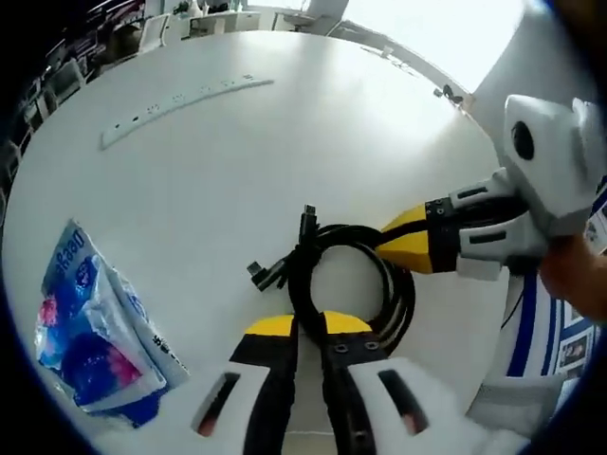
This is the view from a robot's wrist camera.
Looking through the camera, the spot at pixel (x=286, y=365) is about 0.06 meters away.
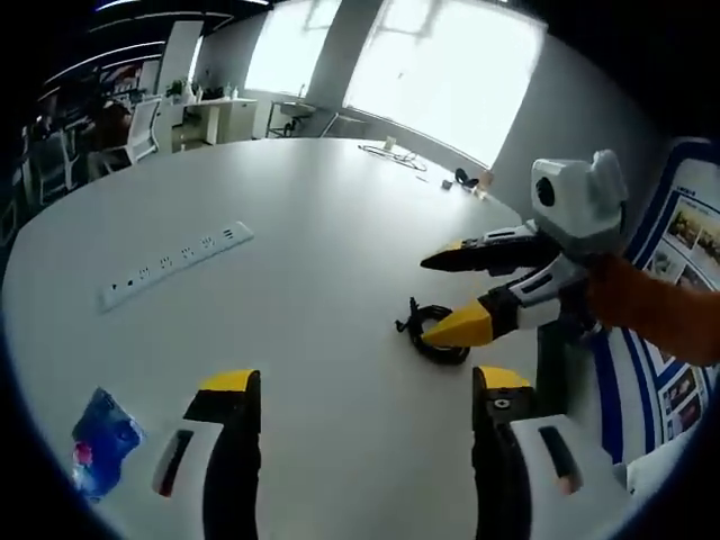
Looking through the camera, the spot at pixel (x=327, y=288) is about 0.35 meters away.
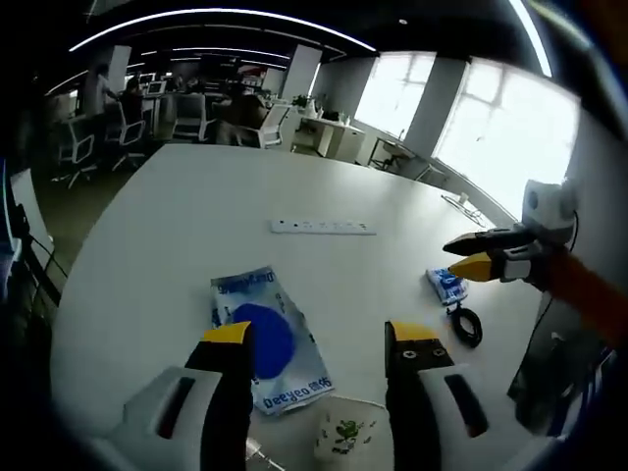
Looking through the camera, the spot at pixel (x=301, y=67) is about 4.32 meters away.
